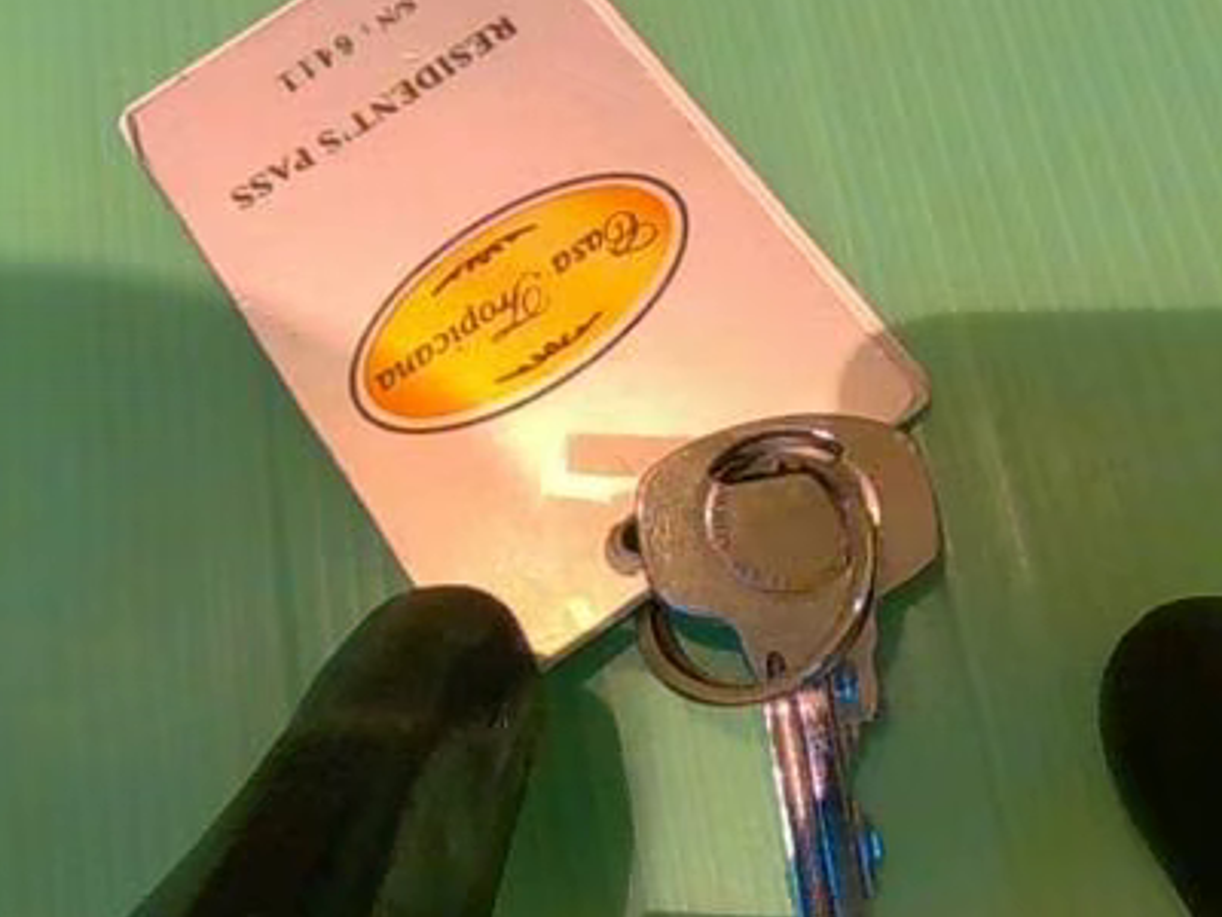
The yellow oval logo: how long (cm)? 3.7
Need depth of the yellow oval logo from the camera. Give it in cm. 12.0
